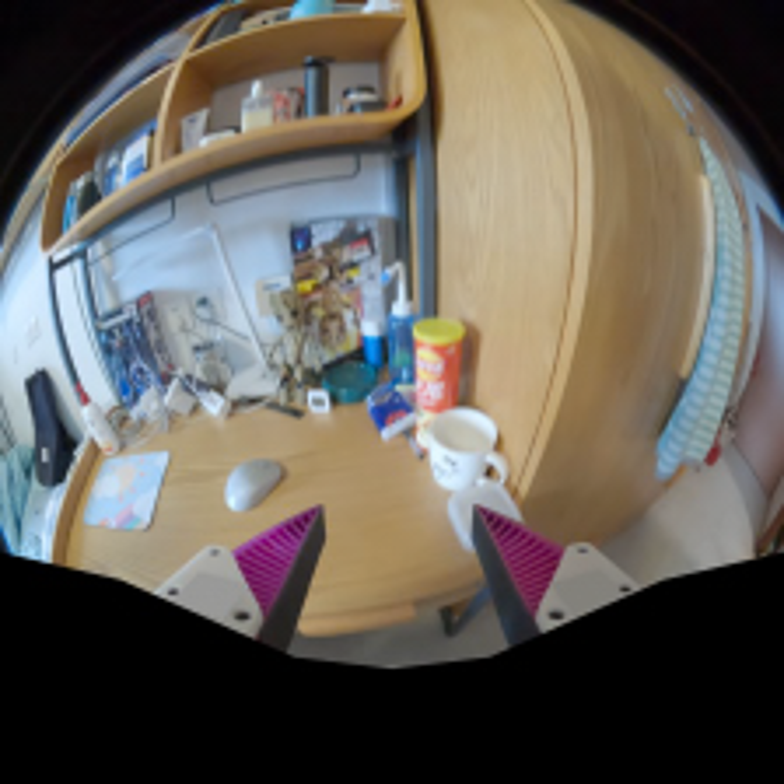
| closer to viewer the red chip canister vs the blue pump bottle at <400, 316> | red chip canister |
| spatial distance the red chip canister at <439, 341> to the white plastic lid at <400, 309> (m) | 0.213 |
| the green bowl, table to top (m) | 0.035 |
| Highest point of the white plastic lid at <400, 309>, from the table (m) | 0.187 |
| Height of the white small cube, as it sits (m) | 0.039 |
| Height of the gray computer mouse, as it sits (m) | 0.037 |
